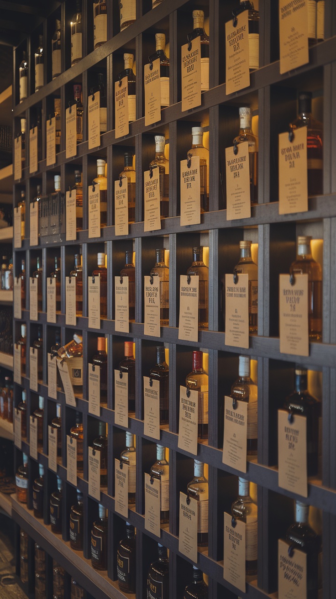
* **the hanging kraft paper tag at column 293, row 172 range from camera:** 2.2 meters
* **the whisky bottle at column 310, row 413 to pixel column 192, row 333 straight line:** 0.5 meters
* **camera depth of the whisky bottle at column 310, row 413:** 2.2 meters
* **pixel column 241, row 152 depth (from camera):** 2.3 meters
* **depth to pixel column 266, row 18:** 2.3 meters
